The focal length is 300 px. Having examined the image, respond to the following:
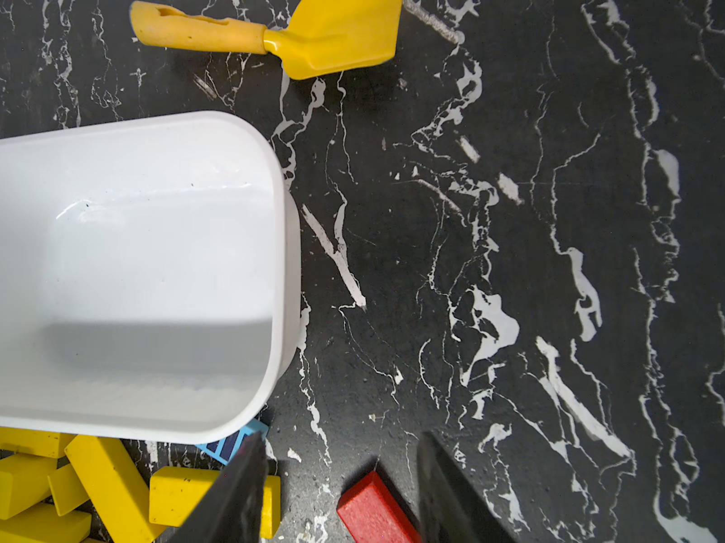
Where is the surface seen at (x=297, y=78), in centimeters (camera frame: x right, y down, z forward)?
(-4.7, -13.0, 21.9)

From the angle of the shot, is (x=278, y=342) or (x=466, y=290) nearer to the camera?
(x=278, y=342)

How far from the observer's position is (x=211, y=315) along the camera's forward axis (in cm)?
21.5

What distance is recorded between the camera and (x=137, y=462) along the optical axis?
21.9 cm

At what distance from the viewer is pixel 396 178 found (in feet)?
0.70

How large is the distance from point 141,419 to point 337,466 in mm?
121

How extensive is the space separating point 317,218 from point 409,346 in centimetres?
10.4

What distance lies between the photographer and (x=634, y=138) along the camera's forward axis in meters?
0.20

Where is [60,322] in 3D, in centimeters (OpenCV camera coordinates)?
(-24.4, 3.8, 22.9)

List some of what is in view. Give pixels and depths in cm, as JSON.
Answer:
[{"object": "red block", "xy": [372, 512], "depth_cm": 18.0}]

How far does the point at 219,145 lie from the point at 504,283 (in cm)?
19.2

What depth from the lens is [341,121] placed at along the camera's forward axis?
0.726 ft

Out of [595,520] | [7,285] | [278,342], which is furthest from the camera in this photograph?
[7,285]

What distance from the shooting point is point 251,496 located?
0.261 feet

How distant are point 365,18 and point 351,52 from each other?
2.2cm

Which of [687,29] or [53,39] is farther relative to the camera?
[53,39]

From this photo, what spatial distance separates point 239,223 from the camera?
0.22 meters

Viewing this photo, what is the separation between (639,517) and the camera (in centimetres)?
17.8
